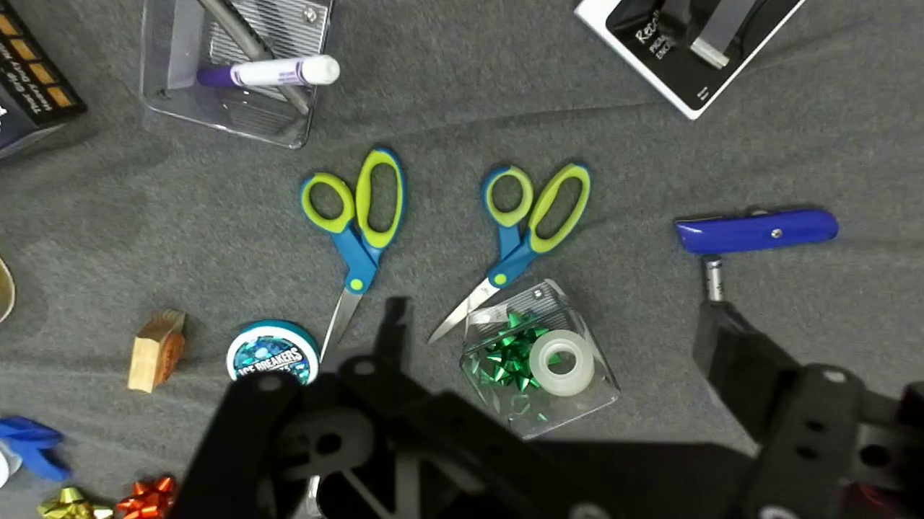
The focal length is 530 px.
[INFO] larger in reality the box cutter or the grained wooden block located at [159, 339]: The box cutter.
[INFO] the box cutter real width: 0.033 m.
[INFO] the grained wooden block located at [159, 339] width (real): 0.040 m.
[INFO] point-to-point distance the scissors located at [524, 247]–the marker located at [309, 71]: 0.222 m.
